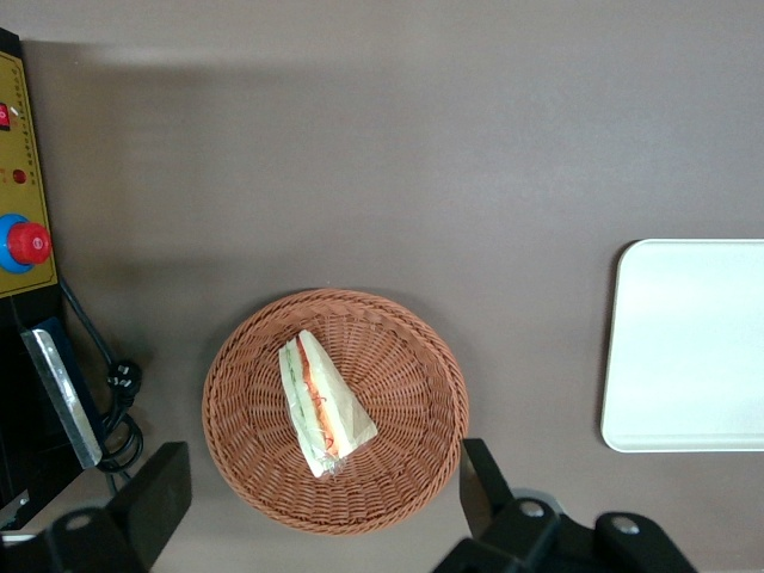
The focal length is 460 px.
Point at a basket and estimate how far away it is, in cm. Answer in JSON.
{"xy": [239, 407], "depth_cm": 53.9}
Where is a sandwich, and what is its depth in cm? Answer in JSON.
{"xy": [321, 407], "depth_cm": 46.0}
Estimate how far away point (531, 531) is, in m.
0.10
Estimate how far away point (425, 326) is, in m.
0.48
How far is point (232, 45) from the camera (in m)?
0.48
